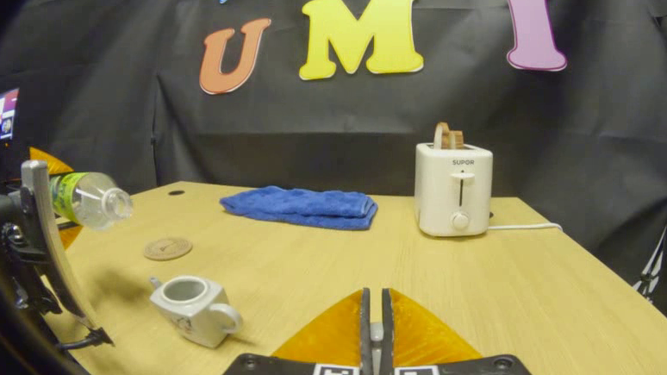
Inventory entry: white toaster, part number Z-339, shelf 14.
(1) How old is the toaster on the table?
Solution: Can't tell from the photo.
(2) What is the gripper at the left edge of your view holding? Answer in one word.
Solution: Bottle
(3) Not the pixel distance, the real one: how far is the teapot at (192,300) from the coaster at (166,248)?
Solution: 27.0 centimetres.
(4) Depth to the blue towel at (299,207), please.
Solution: 58.5 centimetres.
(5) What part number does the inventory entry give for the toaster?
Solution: The entry gives the part number as Z-339.
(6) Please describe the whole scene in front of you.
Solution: A light wooden table holds a white toaster with bread in it, a folded blue towel, a round coaster and a small white teapot. A gripper on the left has a clear plastic bottle, and another with orange fingers is at the bottom of the view. Behind the table is a black cloth with colourful letters on it.
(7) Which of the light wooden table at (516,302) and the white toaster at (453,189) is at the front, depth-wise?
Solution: The light wooden table.
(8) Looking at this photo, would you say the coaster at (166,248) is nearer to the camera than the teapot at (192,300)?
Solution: Nope.
